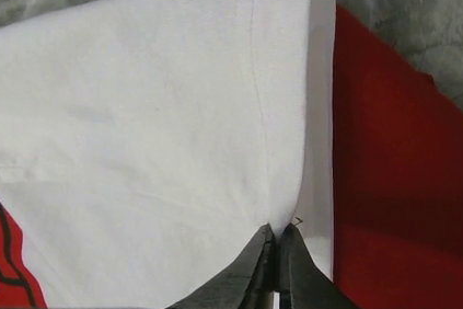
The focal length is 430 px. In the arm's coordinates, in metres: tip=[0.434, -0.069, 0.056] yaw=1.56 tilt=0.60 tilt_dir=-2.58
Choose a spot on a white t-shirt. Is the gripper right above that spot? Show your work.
White t-shirt: at (131, 118)
Spot straight below the gripper: (316, 193)
Gap right in the image ≈ -0.066 m
Gap up in the image ≈ 0.033 m
Image right, in the arm's axes = (cos(yaw), sin(yaw)) = (cos(1.56), sin(1.56)) = (0.011, 1.000)
Image up, in the arm's axes = (-sin(yaw), cos(yaw)) = (-1.000, 0.011)
Move = gap right · image right + gap up · image up = -0.066 · (0.011, 1.000) + 0.033 · (-1.000, 0.011) = (-0.034, -0.066) m
New position = tip + move = (0.434, -0.069) + (-0.034, -0.066) = (0.400, -0.135) m
Distance to move = √((-0.034)² + (-0.066)²) = 0.074 m
Lined up (within 0.02 m)? 0.074 ≥ 0.02, so no
